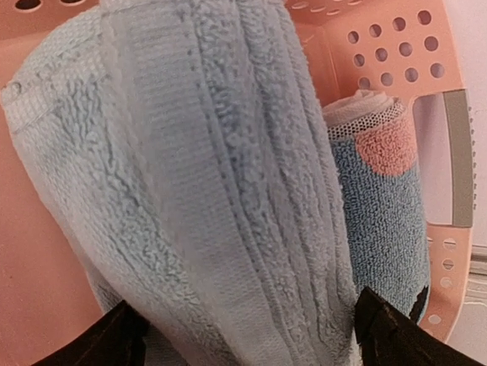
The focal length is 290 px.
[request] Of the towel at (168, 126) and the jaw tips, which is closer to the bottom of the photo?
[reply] The jaw tips.
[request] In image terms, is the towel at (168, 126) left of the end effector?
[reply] Yes.
